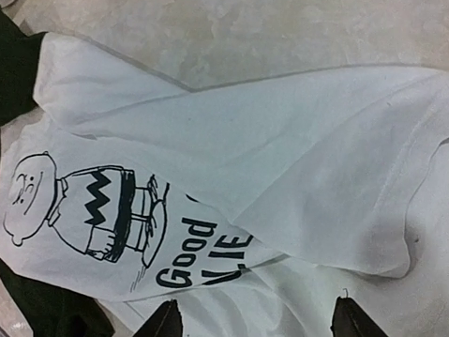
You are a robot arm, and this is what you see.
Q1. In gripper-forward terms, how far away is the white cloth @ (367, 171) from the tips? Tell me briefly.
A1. About 11.2 cm, forward only.

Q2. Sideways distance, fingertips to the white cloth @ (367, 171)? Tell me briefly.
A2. Looks like 7.3 cm right.

